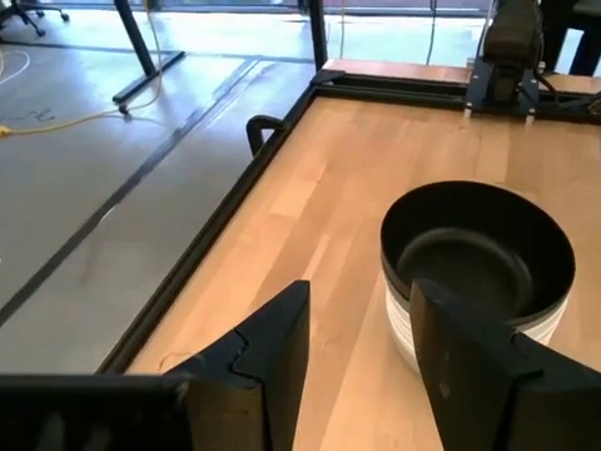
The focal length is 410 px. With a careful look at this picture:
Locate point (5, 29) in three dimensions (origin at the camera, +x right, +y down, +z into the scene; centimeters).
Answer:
(-299.7, -199.7, 430.7)

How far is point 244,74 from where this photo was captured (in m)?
2.967

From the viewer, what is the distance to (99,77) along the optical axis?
3244mm

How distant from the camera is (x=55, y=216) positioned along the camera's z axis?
213.8 centimetres

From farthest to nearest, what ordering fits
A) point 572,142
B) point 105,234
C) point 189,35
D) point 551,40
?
point 189,35, point 105,234, point 551,40, point 572,142

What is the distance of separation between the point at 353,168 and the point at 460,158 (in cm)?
17.6

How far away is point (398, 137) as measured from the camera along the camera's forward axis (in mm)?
714

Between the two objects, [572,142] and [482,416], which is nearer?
[482,416]

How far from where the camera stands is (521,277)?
1.170 ft

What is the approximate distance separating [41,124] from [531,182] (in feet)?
10.259

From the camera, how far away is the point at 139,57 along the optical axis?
3.083m

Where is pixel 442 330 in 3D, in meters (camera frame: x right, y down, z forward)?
(0.029, 0.021, 0.080)

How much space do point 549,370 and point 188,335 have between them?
47.1cm

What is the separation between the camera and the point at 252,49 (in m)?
3.264

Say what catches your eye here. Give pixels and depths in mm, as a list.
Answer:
- black bowl (478, 256): 380 mm

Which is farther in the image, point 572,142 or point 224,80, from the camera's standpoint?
point 224,80

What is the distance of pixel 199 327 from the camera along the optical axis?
0.489 m

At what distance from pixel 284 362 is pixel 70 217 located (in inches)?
92.29
